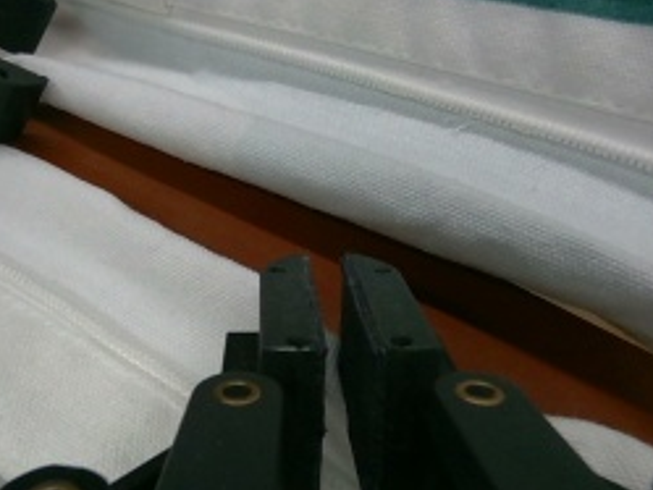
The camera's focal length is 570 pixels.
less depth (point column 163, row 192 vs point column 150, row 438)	Point column 150, row 438
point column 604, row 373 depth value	11.8 centimeters
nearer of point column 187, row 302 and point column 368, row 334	Point column 368, row 334
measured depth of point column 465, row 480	6.1 centimeters
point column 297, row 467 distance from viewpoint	7.8 centimeters
